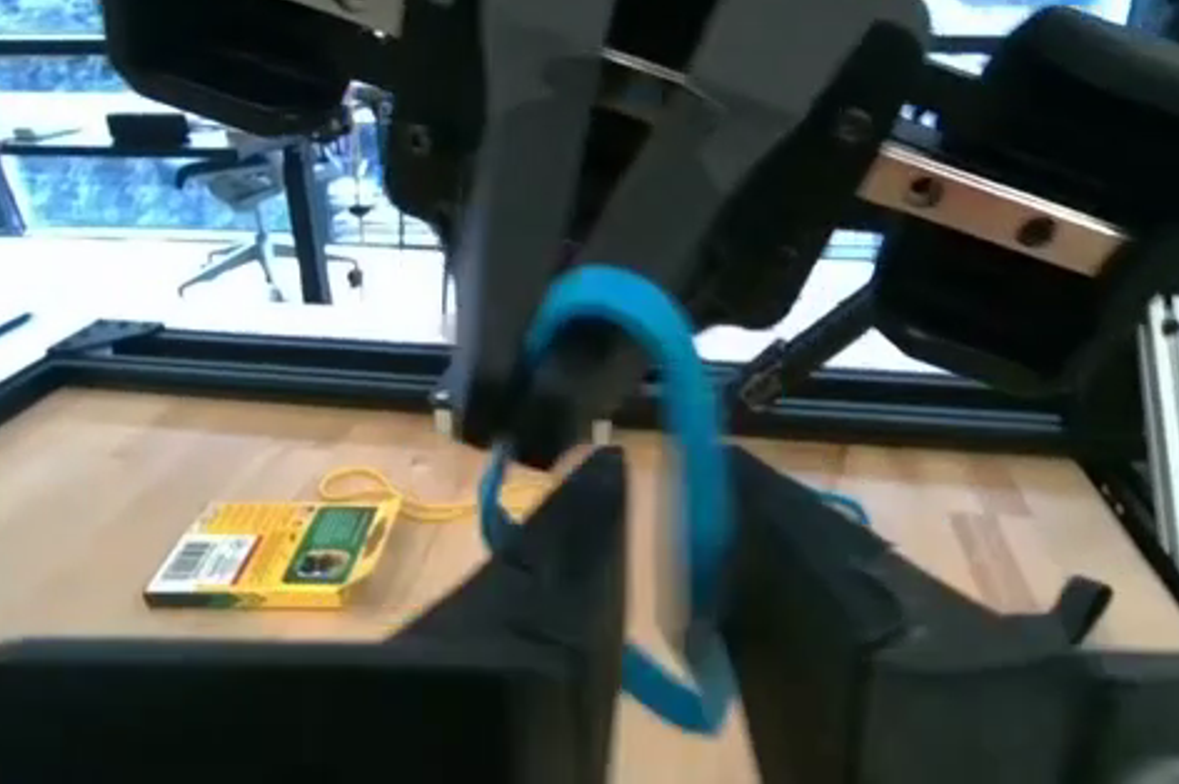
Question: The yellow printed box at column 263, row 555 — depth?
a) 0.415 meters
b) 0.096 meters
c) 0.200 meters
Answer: a

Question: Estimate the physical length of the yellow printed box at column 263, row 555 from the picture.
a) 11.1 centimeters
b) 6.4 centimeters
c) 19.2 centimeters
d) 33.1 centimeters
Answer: a

